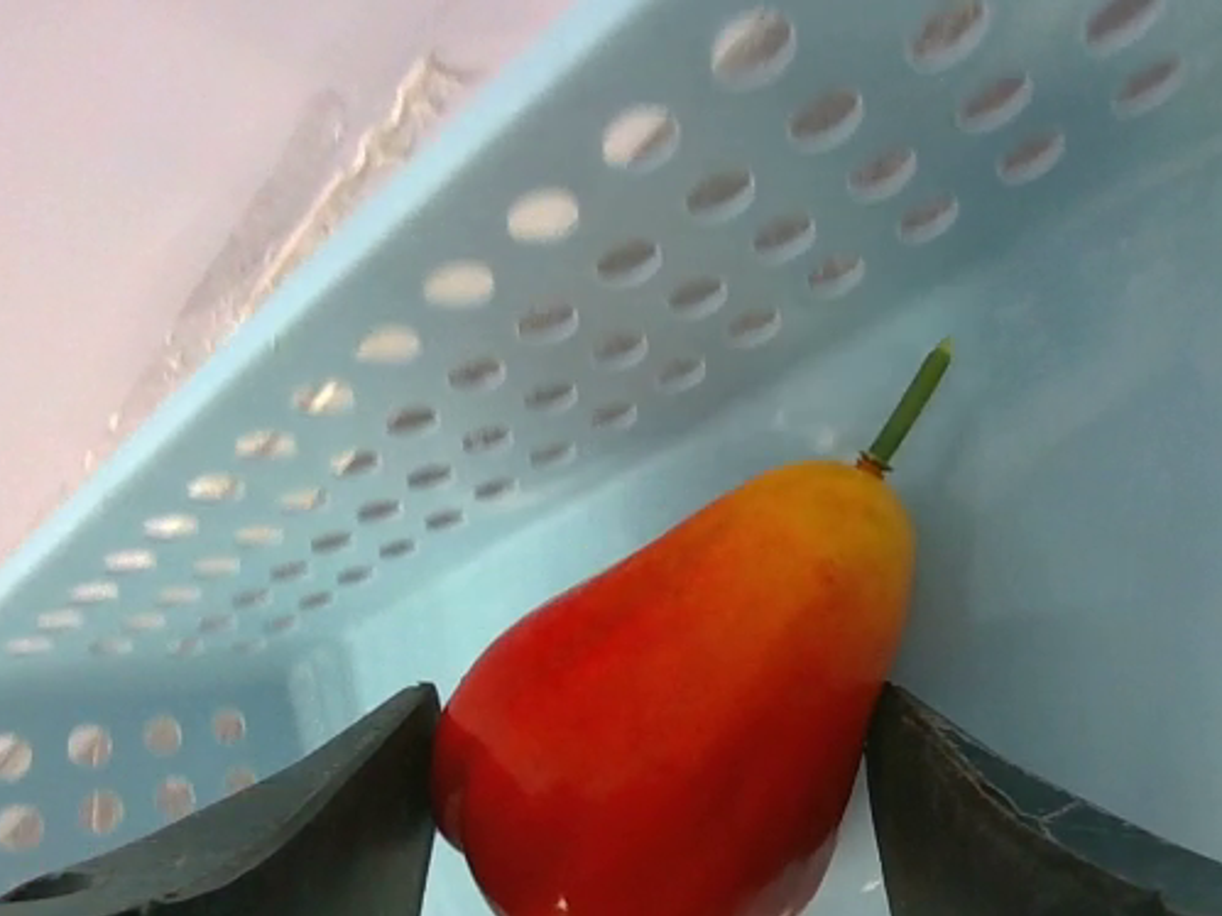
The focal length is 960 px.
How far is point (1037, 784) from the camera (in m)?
0.103
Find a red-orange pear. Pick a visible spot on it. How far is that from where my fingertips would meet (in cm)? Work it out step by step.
Where the fingertips would meet: pixel (654, 699), depth ≈ 14.9 cm
Red-orange pear: pixel (647, 758), depth ≈ 11.7 cm
Forward = object depth - fingertip depth = 11.7 - 14.9 = -3.2 cm
Right of the fingertips ≈ 0.0 cm
Down from the fingertips ≈ 0.4 cm
Straight-line distance = √(forward² + right² + down²) = √((-3.2)² + 0.0² + 0.4²) = 3.2 cm
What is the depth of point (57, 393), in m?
0.243
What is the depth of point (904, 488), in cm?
15.1
